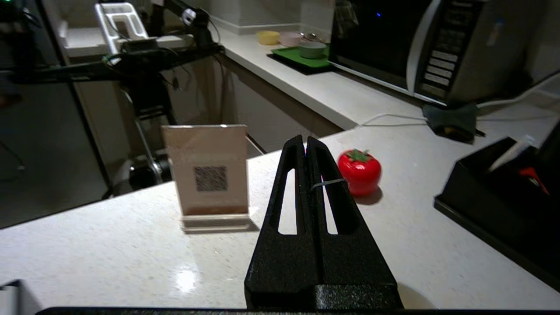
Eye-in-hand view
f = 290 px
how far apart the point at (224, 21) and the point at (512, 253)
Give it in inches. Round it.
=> 68 inches
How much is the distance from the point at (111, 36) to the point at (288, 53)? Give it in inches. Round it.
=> 28 inches
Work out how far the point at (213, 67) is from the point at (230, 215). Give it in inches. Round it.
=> 52 inches
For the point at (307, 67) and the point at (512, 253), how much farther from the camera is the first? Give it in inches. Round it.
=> 27 inches
